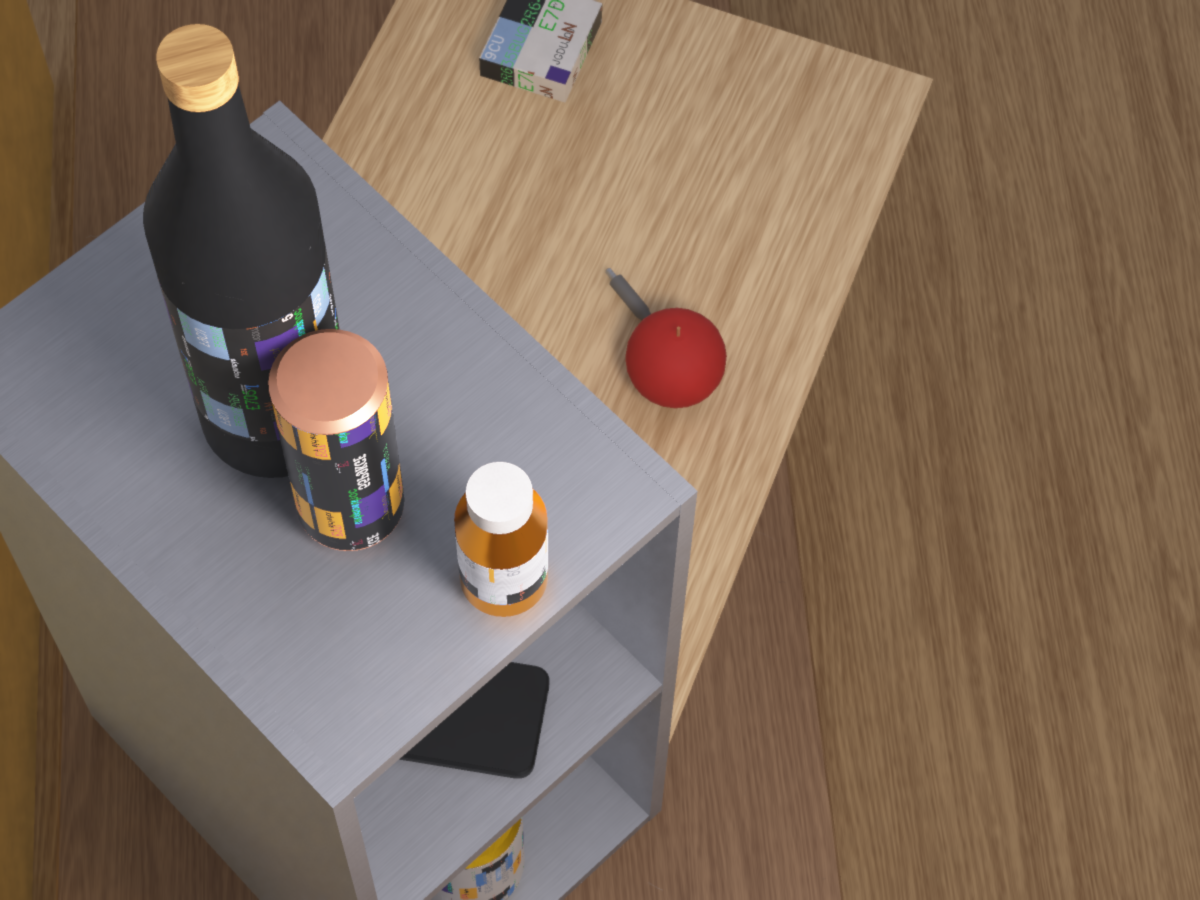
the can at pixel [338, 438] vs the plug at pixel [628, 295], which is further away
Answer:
The plug.
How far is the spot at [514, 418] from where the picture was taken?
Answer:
Around 1.22 metres.
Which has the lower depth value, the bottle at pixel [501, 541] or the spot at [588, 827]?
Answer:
The bottle at pixel [501, 541].
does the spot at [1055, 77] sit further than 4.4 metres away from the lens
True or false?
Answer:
False.
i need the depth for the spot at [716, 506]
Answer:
Around 1.76 metres.
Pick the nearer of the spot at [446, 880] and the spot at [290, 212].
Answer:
The spot at [290, 212].
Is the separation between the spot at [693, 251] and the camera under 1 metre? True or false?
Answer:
False.
